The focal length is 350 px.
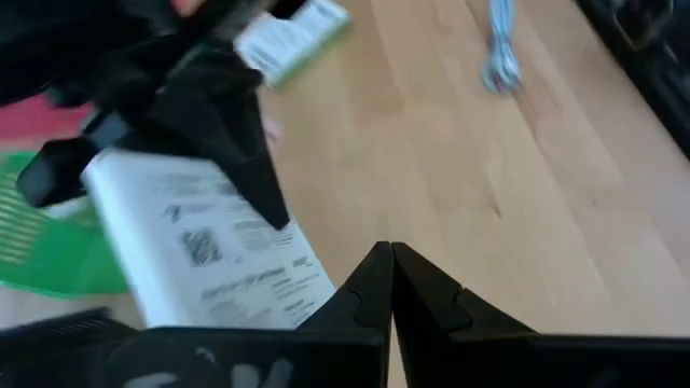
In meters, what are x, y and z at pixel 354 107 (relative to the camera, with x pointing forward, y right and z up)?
(0.330, 0.006, 0.085)

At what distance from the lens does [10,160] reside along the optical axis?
0.312 metres

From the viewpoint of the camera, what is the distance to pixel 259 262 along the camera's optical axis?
0.143 m

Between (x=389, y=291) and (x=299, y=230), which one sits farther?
(x=299, y=230)

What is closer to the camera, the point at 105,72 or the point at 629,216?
the point at 105,72

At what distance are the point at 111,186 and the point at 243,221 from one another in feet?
0.176

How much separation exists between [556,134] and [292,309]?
258 millimetres

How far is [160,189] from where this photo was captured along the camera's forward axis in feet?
0.403

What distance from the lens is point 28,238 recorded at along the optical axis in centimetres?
32.9

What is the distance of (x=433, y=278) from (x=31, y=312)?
1.241 ft

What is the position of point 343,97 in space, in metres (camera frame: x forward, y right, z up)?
(0.337, -0.005, 0.096)

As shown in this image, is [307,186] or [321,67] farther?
[321,67]

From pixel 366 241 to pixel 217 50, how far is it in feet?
0.564

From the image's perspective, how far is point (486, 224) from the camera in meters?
0.262

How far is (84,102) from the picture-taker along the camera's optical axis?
151 mm

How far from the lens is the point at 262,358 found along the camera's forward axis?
36mm

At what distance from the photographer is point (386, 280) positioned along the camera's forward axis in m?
0.079

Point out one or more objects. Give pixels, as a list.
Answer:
- packet (205,248)
